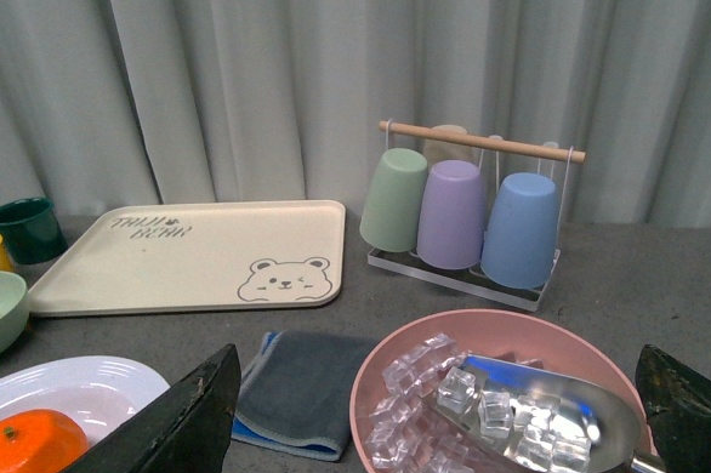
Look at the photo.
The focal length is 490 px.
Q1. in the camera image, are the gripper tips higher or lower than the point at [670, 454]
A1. Higher.

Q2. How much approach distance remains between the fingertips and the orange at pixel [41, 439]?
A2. 6.1 inches.

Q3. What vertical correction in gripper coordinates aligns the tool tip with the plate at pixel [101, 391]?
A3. Down: 10.3 inches.

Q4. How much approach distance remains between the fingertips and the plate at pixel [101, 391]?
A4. 9.3 inches.

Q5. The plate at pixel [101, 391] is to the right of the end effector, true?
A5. No.

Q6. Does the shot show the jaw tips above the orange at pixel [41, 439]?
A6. Yes.

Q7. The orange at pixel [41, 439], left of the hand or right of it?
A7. Left.

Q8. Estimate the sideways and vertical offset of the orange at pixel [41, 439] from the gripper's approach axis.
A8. Left: 10.3 inches / down: 8.8 inches.

